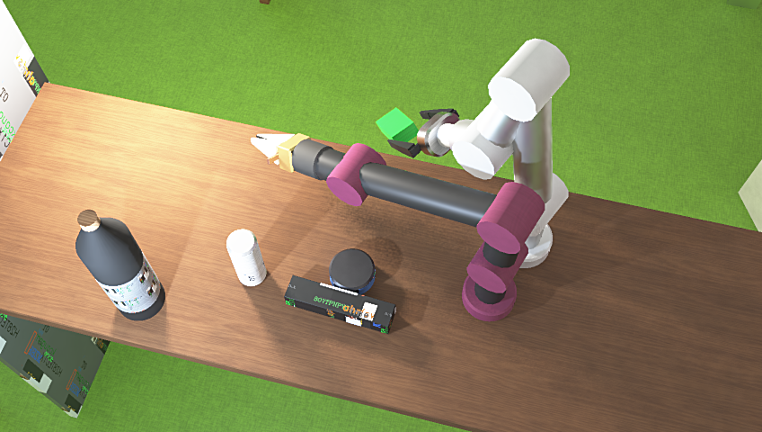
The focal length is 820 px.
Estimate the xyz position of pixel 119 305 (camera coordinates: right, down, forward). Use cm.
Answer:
(-45.8, 15.7, 144.3)

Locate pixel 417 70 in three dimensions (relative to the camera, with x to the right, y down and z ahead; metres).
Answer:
(0.126, -0.502, 2.846)

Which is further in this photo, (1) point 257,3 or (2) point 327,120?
(1) point 257,3

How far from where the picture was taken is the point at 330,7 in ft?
9.811

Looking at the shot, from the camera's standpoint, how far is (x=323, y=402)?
90.06 inches

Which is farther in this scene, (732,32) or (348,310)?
(732,32)

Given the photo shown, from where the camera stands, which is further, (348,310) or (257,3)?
(257,3)

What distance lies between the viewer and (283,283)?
60.40 inches

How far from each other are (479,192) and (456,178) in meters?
0.375

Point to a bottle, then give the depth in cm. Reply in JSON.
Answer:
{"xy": [119, 265], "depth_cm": 131.6}

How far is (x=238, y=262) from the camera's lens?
4.725ft

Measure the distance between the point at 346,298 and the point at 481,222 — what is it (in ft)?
1.177

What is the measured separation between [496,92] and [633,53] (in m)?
1.869

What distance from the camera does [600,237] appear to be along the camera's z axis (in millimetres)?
1573

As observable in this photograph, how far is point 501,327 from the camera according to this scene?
4.880 ft

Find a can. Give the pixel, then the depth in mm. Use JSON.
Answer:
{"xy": [246, 257], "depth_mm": 1426}

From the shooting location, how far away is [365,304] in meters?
1.471

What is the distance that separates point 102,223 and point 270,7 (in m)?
1.885

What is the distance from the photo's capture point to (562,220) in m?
1.592
